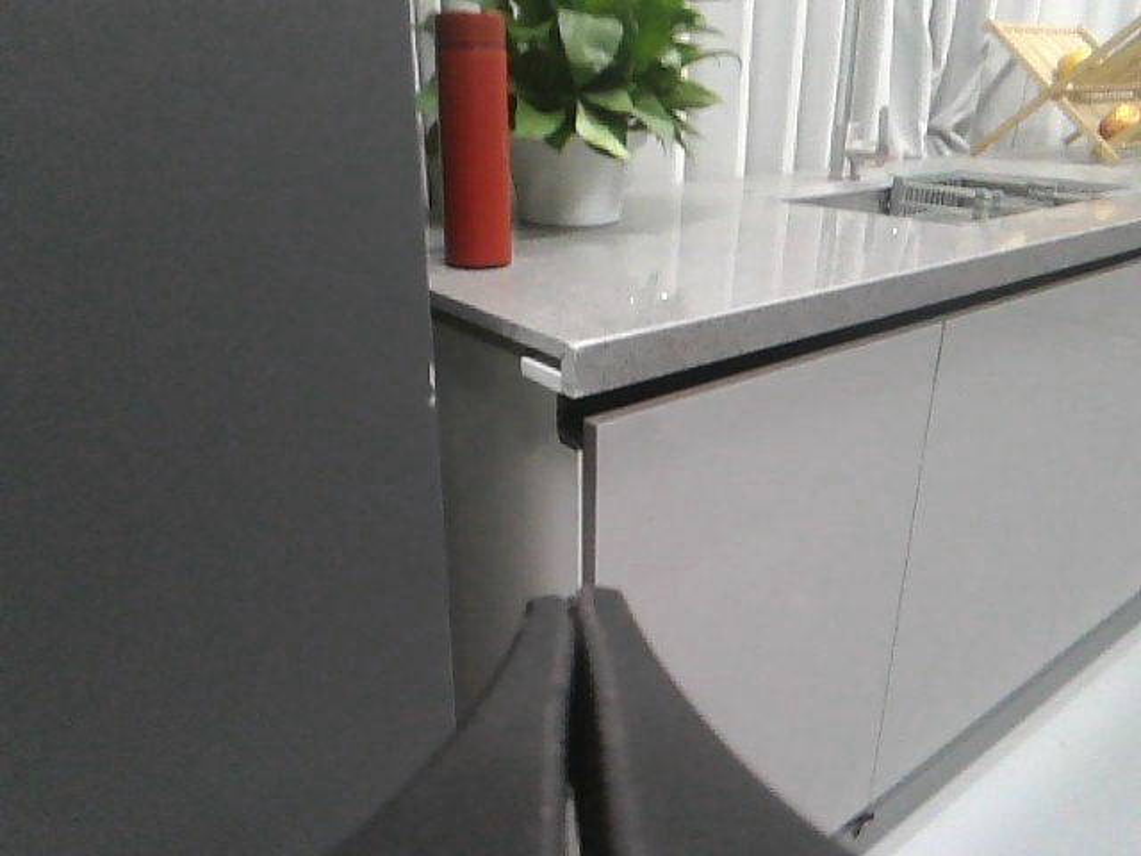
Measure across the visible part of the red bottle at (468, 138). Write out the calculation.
Physical size ≈ 6.3 cm
Opposite edges: (442, 140), (509, 137)
Size in pixels = √((509 − 442)² + (140 − 137)²) = 67 px
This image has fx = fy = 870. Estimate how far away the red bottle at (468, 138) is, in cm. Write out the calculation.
Depth = focal length × physical size ÷ size in pixels = 870 × 6.3 ÷ 67 = 81.8 cm
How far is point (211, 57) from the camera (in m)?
0.38
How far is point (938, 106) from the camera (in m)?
2.03
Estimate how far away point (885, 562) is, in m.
1.02
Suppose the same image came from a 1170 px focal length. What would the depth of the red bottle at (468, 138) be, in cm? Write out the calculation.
Depth = focal length × physical size ÷ size in pixels = 1170 × 6.3 ÷ 67 = 110.0 cm
